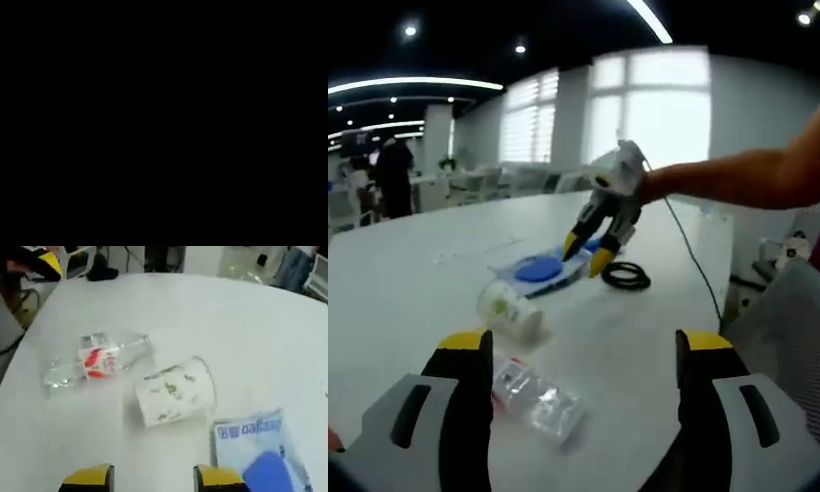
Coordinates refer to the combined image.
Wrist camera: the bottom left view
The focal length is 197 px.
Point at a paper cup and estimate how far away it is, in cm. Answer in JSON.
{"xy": [174, 391], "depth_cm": 19.7}
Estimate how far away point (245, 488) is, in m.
0.075
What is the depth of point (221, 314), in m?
0.411
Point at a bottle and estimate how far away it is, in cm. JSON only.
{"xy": [94, 360], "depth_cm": 23.9}
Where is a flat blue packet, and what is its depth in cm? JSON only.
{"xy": [264, 463], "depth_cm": 18.5}
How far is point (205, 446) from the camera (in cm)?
21.6
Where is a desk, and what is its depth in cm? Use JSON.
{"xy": [241, 321], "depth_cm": 40.0}
